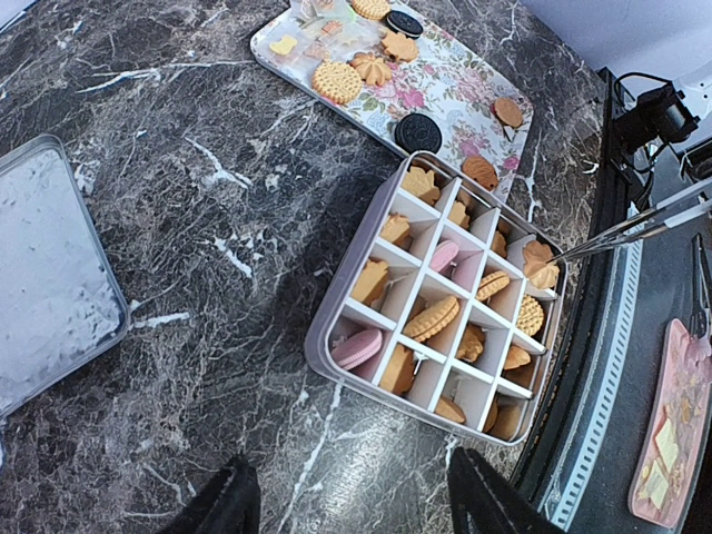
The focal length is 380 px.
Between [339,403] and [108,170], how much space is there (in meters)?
0.257

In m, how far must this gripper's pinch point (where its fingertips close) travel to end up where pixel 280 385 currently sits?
0.182

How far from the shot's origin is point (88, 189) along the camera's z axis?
248mm

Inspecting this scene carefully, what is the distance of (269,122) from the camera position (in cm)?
31.1

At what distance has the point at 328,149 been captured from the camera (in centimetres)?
32.3

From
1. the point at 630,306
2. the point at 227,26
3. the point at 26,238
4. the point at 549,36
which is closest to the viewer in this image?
the point at 26,238

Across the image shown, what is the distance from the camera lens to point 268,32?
320mm

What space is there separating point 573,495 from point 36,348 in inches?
20.71

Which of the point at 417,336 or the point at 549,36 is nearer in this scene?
the point at 417,336

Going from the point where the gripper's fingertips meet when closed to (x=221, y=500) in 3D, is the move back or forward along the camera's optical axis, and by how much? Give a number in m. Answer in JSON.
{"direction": "back", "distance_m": 0.026}

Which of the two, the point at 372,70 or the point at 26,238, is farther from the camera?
the point at 372,70

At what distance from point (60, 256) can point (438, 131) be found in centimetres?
34.4

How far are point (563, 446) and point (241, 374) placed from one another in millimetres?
333

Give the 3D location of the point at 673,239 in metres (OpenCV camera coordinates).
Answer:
(0.592, -0.052, 0.514)

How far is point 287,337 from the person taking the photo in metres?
0.274

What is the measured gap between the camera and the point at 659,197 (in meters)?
0.527

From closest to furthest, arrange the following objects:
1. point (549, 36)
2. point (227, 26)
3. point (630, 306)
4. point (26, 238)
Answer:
point (26, 238), point (227, 26), point (630, 306), point (549, 36)

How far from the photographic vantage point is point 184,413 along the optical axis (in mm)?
238

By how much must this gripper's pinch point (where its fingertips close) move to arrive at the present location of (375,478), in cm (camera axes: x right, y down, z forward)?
(2.0, 11.0, 17.5)

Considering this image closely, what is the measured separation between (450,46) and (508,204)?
0.702ft

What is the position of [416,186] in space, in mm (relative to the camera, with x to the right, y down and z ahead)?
(57, -67, 303)

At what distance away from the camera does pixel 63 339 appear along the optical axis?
21.7 cm

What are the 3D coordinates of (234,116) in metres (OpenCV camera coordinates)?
(-0.096, -0.131, 0.302)

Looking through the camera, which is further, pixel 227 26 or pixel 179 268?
pixel 227 26

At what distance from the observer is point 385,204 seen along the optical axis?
0.880 ft

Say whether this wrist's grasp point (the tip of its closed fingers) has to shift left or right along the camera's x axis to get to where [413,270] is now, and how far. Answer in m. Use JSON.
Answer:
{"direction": "right", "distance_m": 0.045}

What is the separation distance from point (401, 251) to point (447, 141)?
170 mm
